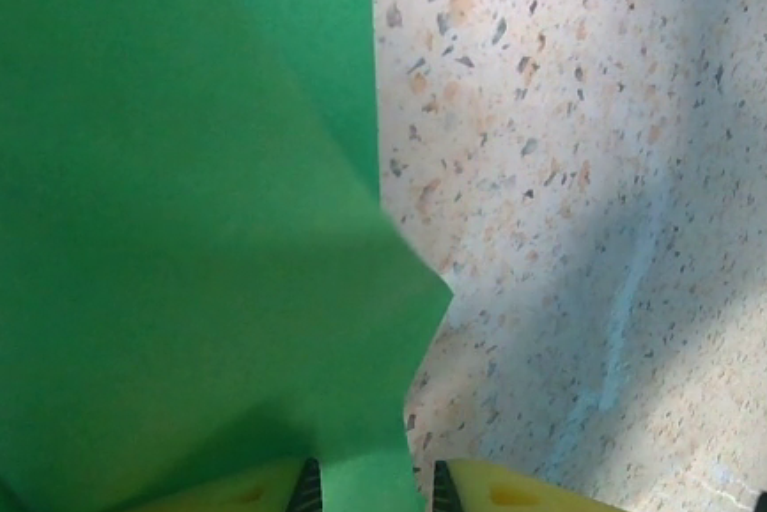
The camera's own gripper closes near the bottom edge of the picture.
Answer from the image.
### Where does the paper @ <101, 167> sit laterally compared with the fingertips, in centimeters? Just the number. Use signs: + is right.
-2.4

